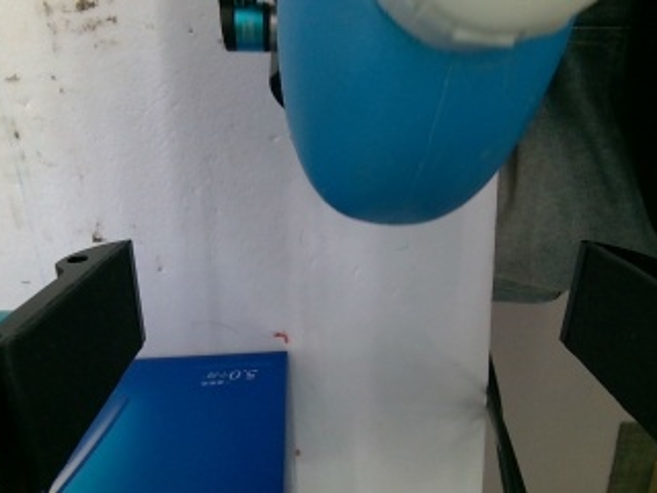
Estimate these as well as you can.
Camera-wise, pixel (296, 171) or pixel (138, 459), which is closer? Pixel (138, 459)
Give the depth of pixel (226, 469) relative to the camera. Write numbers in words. Twenty centimetres
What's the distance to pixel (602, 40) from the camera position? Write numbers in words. Thirty-six centimetres
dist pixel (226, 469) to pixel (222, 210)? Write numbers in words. Fifteen centimetres
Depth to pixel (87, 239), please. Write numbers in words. Twenty-eight centimetres
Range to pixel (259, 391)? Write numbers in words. Twenty-six centimetres
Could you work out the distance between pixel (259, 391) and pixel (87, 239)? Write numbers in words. Fifteen centimetres
